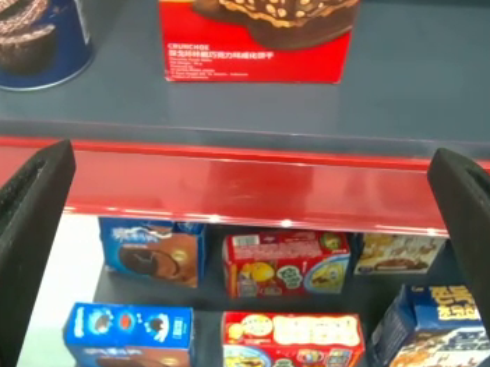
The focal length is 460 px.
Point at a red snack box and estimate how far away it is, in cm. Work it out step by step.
Position in the image: (278, 343)
Opposite edges: (223, 343), (363, 346)
Apparent size = √((363 - 223)² + (346 - 343)²) = 140 px
Physical size ≈ 14.5 cm
Depth = focal length × physical size / apparent size = 460 × 14.5 / 140 = 47.6 cm
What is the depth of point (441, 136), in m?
0.223
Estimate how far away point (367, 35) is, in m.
0.278
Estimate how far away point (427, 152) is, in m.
0.223
